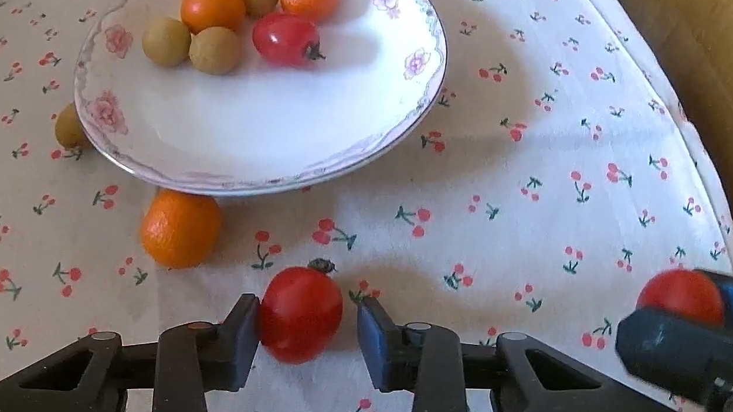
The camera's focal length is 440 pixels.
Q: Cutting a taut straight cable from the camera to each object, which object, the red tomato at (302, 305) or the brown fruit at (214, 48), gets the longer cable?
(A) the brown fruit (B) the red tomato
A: (A) the brown fruit
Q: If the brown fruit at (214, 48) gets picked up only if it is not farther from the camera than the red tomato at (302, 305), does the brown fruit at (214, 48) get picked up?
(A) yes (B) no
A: (B) no
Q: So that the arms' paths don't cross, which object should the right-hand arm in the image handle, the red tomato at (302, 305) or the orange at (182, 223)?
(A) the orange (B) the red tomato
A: (B) the red tomato
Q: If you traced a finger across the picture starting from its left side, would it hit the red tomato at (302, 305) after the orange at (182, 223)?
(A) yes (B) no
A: (A) yes
